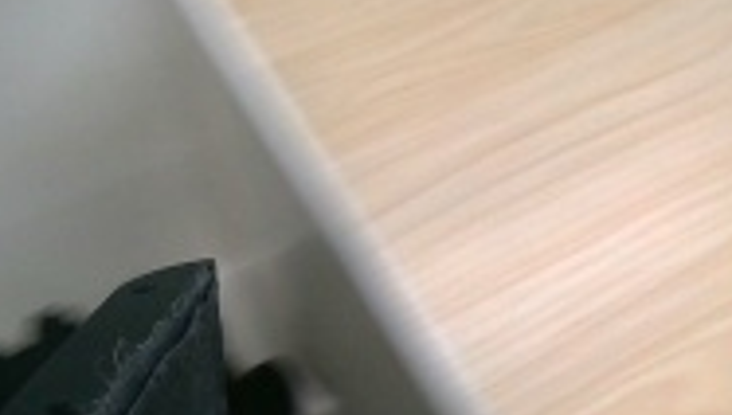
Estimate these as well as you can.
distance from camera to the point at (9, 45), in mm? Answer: Somewhere near 188 millimetres.
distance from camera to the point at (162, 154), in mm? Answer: Somewhere near 238 millimetres.
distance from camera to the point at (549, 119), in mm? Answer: Somewhere near 348 millimetres.
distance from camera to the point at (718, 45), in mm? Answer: Somewhere near 376 millimetres.
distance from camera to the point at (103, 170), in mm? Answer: Somewhere near 231 millimetres.
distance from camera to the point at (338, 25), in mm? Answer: Somewhere near 373 millimetres.
